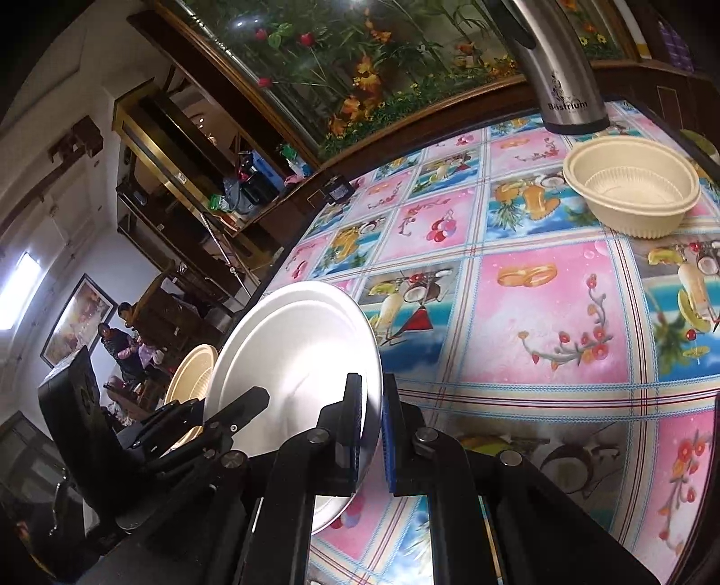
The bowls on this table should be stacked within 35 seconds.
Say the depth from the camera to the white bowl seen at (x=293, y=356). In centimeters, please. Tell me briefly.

19.0 centimetres from the camera.

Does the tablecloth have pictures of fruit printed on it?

Yes, there is fruit printed on the tablecloth.

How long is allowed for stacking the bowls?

35 seconds

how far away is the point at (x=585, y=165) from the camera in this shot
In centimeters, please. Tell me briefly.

18.3 centimetres from the camera.

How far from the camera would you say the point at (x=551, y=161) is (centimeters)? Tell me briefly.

It's roughly 26.6 centimetres from the lens.

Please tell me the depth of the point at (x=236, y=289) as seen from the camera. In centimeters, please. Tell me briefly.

342.6 centimetres or so.

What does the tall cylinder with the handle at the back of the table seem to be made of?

Shiny metal, probably steel

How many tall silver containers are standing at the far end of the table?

Just one

